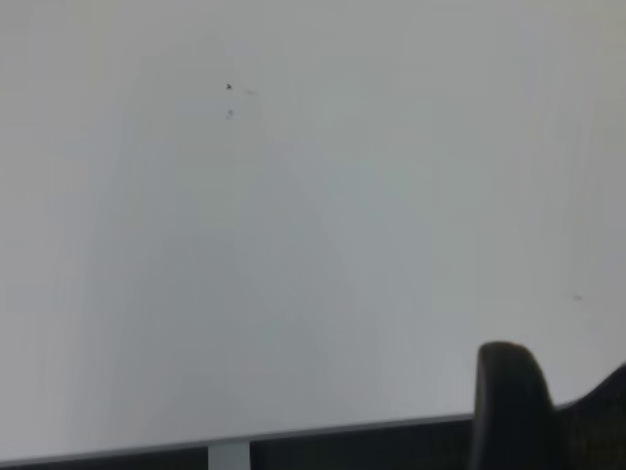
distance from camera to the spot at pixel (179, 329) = 502 millimetres
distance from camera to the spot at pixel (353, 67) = 572 millimetres
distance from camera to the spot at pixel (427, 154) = 541 millimetres
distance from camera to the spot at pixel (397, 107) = 557 millimetres
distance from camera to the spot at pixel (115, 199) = 540 millimetres
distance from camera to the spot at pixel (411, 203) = 527 millimetres
